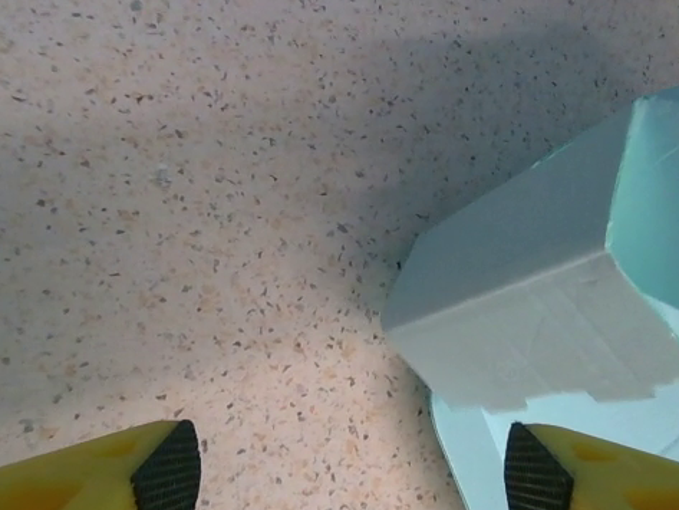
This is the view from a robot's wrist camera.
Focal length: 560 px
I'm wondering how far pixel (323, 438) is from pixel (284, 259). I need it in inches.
2.7
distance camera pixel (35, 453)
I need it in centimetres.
16.9
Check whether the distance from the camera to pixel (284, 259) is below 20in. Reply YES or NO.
YES
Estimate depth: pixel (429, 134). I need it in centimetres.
26.0
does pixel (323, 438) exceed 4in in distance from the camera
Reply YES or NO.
YES
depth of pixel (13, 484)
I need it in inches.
2.7
